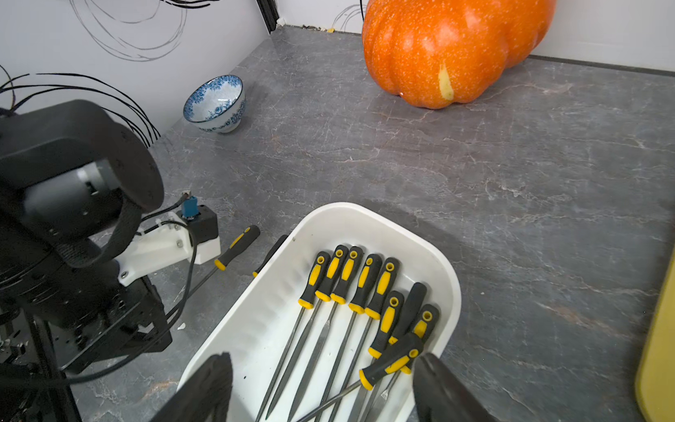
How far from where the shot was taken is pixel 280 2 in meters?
0.684

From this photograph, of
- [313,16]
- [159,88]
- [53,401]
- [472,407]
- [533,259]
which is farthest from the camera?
[313,16]

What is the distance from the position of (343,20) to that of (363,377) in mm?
651

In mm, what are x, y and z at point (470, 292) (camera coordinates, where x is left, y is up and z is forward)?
(-131, -76, 279)

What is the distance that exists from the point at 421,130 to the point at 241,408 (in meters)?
0.386

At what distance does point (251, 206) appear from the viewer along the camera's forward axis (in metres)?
0.401

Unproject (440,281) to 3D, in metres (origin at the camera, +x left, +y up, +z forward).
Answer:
(-0.090, -0.058, 0.247)

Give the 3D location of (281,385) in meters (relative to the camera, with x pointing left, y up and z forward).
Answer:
(0.056, -0.161, 0.267)

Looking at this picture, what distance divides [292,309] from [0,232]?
23.2 cm

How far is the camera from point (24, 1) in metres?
0.394

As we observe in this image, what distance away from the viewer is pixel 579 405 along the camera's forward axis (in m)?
0.222

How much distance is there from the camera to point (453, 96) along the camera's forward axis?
0.355 meters

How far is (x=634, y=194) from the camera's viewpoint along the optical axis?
11.54 inches

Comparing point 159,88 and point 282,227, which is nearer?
point 282,227

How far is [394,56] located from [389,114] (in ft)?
0.311

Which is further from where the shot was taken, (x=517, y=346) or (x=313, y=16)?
(x=313, y=16)

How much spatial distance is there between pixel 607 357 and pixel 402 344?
0.530 feet

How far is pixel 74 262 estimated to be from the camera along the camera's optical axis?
0.562 feet

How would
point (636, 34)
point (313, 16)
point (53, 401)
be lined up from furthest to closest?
1. point (313, 16)
2. point (636, 34)
3. point (53, 401)

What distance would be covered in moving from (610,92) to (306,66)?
47.4 centimetres

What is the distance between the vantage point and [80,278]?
7.30 inches

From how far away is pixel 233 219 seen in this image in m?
0.397
